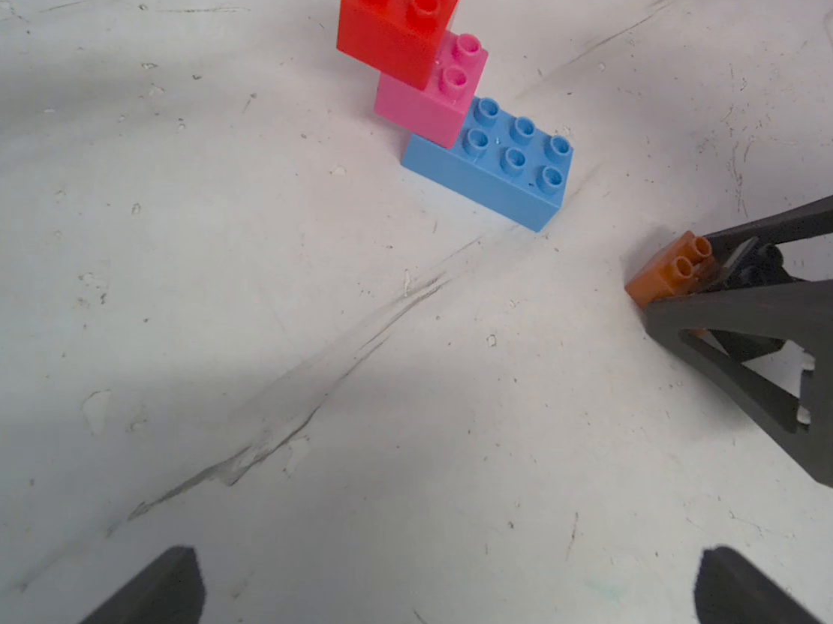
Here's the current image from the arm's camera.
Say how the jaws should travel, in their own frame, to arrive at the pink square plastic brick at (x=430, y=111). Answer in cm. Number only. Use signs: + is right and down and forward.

[-0.9, -6.1, 12.1]

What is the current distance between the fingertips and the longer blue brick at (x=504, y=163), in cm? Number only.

13.8

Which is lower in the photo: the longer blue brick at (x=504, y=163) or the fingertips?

The fingertips.

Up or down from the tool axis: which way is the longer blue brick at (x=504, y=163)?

up

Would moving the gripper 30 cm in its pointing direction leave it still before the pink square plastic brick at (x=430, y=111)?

No.

